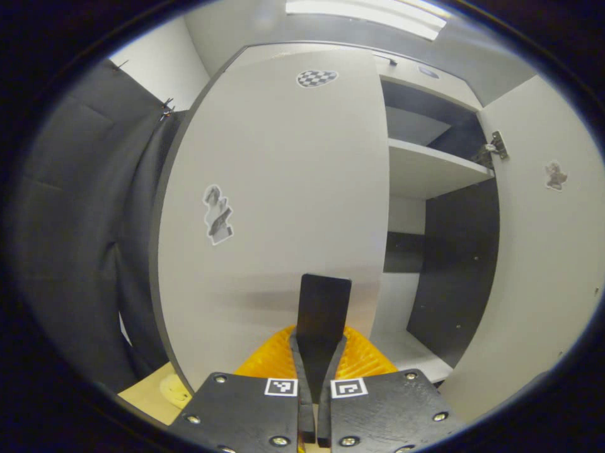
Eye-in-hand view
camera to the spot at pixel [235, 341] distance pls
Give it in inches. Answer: It's about 7.2 inches away.
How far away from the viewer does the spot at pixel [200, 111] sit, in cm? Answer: About 19.5 centimetres from the camera.
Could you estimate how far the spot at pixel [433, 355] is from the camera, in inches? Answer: 11.7 inches, roughly.
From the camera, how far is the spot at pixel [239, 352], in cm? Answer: About 18.1 centimetres.
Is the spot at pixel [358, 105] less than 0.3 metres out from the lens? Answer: Yes.
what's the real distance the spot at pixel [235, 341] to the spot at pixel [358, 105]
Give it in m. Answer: About 0.344 metres, straight-line.
